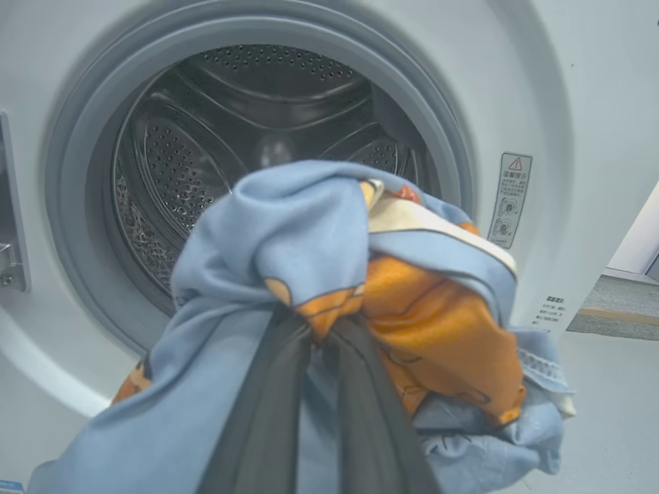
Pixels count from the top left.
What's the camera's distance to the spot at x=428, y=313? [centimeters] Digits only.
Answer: 9.1
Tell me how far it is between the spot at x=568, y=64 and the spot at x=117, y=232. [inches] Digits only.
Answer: 14.3
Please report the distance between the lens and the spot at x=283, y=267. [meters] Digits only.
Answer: 0.085
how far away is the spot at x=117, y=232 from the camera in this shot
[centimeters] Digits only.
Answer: 28.8
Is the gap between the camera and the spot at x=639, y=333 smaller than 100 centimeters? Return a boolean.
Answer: false
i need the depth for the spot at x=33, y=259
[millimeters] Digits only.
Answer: 250
